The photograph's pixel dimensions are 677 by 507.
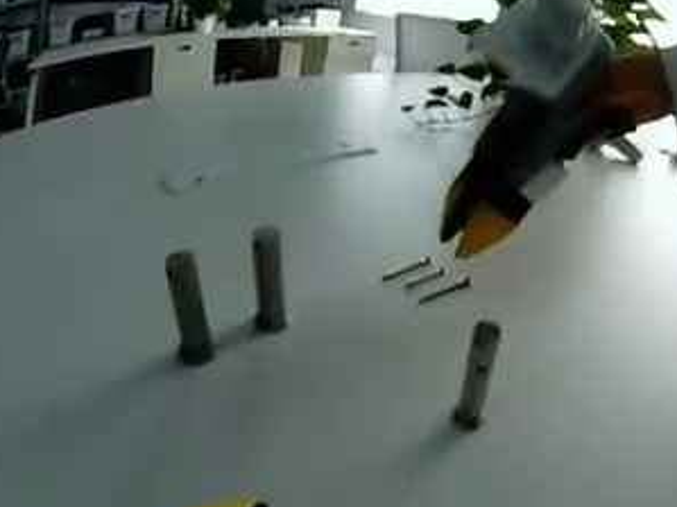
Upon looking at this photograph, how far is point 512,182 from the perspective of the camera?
0.307 meters

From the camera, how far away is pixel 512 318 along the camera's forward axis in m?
0.331

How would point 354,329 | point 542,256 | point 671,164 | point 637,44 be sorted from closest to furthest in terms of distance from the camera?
point 354,329 < point 542,256 < point 637,44 < point 671,164

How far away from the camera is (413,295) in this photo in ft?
1.171

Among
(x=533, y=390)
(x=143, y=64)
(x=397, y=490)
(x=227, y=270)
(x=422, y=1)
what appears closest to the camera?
(x=397, y=490)

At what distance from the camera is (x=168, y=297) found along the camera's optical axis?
0.348m

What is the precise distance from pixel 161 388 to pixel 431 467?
16.4cm

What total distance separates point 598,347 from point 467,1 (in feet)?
10.929

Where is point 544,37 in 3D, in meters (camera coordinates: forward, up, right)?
(0.252, 0.135, 0.113)

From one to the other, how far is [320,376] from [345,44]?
3175 millimetres

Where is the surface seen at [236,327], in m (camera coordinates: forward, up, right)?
(0.320, -0.047, -0.071)

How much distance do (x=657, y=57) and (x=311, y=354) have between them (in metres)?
0.307

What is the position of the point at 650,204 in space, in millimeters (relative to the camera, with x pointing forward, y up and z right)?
(581, 80, 439)

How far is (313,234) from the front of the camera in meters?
0.437

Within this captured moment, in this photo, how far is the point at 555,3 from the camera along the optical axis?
236 millimetres

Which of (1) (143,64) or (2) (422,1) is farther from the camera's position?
(2) (422,1)

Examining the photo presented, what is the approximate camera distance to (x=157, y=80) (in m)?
2.609

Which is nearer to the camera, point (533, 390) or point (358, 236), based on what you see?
point (533, 390)

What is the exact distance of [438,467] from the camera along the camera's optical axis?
0.725 feet

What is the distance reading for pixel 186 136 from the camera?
0.702 metres

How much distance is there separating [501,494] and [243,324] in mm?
198

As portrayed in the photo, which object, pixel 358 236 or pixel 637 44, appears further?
pixel 637 44

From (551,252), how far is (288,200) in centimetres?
27.3
